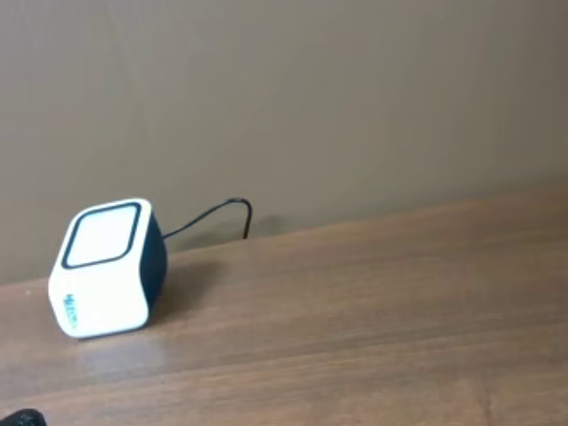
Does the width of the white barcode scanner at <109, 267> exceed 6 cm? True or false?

True.

